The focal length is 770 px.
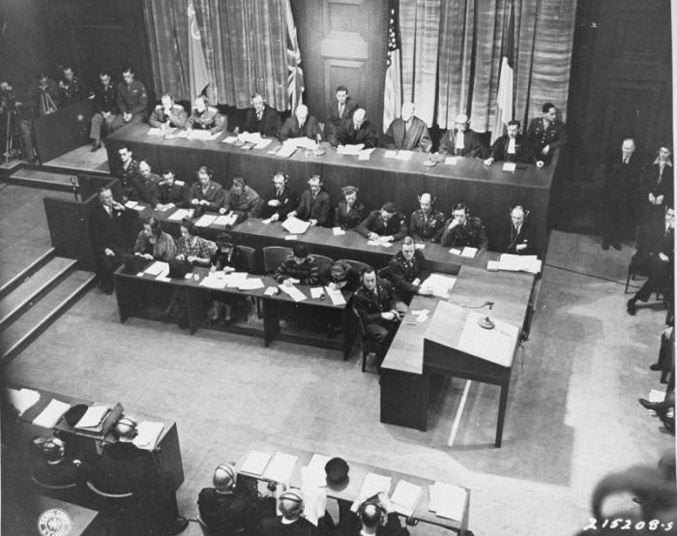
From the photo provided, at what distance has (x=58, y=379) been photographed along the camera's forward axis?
903cm

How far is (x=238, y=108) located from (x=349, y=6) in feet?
9.15

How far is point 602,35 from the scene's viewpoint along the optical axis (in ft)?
34.8

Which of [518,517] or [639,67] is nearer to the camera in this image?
[518,517]

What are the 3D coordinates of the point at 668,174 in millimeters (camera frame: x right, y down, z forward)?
(4356, -1231, 10125)

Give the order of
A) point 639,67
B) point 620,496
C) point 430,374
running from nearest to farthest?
point 620,496
point 430,374
point 639,67

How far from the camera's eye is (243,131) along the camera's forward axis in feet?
43.6

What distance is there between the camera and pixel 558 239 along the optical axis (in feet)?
37.8

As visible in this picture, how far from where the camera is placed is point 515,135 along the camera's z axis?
10766 millimetres

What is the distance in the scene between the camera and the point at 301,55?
41.2ft

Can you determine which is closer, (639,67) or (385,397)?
(385,397)

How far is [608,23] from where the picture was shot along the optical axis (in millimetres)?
10500

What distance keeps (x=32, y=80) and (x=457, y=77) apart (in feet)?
24.3

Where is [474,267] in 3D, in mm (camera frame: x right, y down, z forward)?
(1626, -6, 9188)

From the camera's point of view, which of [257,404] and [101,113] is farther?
[101,113]

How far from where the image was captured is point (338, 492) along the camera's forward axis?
6.35m

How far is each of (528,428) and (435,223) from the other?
10.2ft

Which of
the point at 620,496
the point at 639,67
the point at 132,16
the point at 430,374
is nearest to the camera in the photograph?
the point at 620,496

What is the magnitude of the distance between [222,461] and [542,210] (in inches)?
202

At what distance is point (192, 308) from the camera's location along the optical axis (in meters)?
9.72

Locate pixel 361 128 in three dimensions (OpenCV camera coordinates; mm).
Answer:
(345, -2123, 11664)

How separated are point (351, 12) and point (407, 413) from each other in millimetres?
6733

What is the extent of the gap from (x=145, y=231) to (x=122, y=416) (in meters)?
3.55
